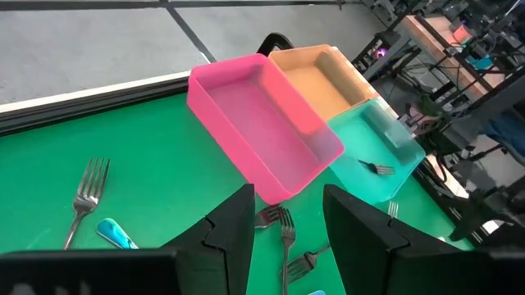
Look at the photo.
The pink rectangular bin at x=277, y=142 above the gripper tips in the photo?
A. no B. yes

B

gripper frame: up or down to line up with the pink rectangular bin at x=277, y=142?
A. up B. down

B

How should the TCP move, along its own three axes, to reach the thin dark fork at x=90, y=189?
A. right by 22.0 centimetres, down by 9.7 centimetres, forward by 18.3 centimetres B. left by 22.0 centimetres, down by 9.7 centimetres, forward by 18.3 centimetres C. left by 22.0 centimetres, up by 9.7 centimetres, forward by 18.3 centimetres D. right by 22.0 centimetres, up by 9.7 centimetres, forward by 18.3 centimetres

B

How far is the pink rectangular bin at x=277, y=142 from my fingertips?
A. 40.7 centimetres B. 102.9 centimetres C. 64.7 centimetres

A

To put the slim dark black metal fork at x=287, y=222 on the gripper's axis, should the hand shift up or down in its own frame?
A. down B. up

A

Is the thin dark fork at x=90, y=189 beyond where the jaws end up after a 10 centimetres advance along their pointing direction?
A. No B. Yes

B

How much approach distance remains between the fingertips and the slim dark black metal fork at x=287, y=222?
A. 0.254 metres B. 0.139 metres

A

